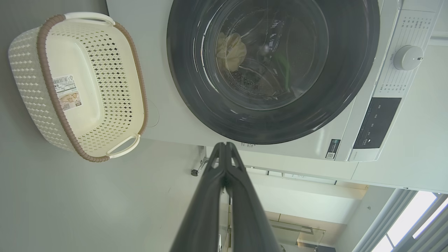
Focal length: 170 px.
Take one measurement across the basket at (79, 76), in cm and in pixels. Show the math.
True size ~ 27.1 cm
Endpoints: (59, 15), (107, 160)
Size in pixels = sqrt((107 - 59)**2 + (160 - 15)**2) = 153 px
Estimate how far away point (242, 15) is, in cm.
43.5
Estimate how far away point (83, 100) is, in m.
0.43
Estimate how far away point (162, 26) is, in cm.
43.9
